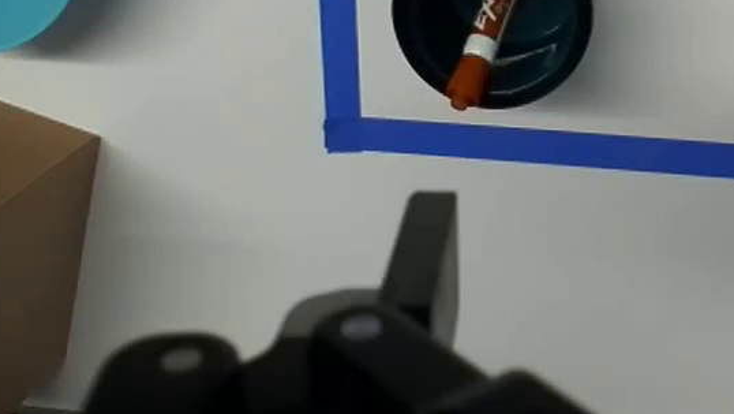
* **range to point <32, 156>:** 26.5 inches
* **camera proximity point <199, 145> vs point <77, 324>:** point <199, 145>
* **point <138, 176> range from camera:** 28.4 inches
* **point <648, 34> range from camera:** 22.5 inches
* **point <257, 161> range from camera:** 27.2 inches
